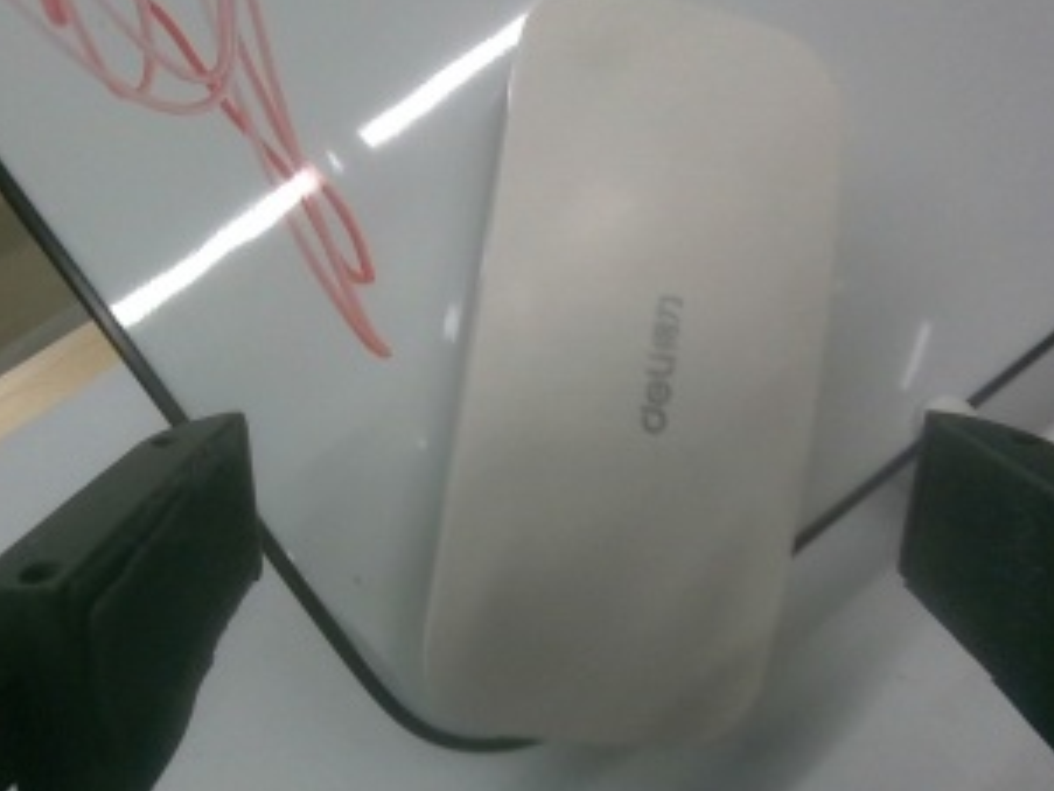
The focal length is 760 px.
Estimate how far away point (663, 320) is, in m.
0.13
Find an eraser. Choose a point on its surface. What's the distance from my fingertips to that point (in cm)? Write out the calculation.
Where the fingertips would meet: at (565, 449), depth ≈ 11.4 cm
Eraser: at (635, 383), depth ≈ 13.1 cm
Ahead = object depth - fingertip depth = 13.1 - 11.4 = 1.7 cm
Right of the fingertips ≈ 1.4 cm
Down from the fingertips ≈ -1.0 cm
Total distance = sqrt(ahead^2 + right^2 + down^2) = sqrt(1.7^2 + 1.4^2 + (-1.0)^2) = 2.4 cm
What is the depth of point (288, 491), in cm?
14.2
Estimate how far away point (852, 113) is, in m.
0.16
